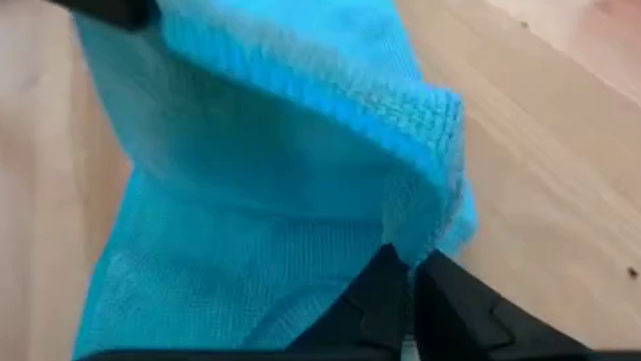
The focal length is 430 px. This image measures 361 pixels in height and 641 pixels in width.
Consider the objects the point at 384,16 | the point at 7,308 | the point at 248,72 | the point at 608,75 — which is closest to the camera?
the point at 248,72

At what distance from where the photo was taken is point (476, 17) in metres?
0.261

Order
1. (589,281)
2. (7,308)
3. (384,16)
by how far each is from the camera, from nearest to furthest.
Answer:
(589,281) < (7,308) < (384,16)

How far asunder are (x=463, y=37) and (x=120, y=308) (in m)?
0.223

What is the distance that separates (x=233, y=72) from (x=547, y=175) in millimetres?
150

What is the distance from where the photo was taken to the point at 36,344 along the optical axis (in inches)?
6.75

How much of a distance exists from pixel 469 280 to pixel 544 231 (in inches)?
3.96

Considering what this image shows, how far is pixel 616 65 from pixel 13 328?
301 millimetres

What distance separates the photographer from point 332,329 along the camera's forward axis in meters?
0.063

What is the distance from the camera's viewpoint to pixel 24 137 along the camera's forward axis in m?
0.258

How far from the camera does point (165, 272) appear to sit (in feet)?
0.573

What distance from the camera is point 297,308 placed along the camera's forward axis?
0.509ft

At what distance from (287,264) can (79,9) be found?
11.0 centimetres

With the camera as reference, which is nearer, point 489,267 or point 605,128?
point 489,267

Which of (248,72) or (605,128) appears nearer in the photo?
(248,72)

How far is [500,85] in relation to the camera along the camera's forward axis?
21.8cm

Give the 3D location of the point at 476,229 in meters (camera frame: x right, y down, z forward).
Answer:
(0.062, 0.020, 0.167)

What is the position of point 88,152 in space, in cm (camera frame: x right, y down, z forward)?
(-12.2, -1.5, 24.0)

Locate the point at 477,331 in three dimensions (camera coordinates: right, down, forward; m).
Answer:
(0.023, 0.022, 0.061)

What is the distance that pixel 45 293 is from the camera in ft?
0.609

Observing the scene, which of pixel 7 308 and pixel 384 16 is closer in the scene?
pixel 7 308

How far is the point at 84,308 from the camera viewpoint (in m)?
0.175

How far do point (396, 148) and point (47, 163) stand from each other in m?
0.222
